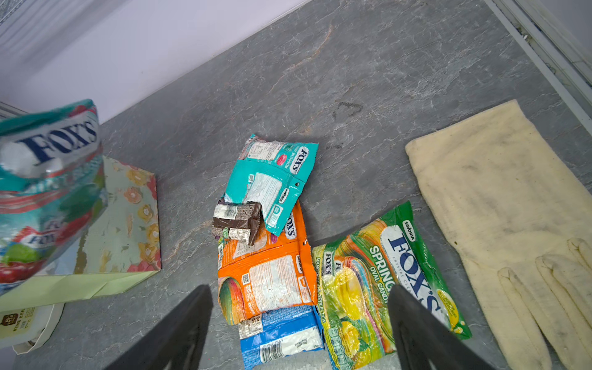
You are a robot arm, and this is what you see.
Suppose someone exchanges the positions of the blue packet located at (281, 336) and the cream glove located at (512, 224); where would the cream glove located at (512, 224) sit relative to the blue packet located at (281, 336) in the photo, left or right? Format: JSON
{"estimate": "left"}
Wedging a spacer between the orange packet located at (269, 275) and the cream glove located at (512, 224), should it be placed just left or right of the cream glove located at (512, 224) in the image? Format: JSON
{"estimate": "left"}
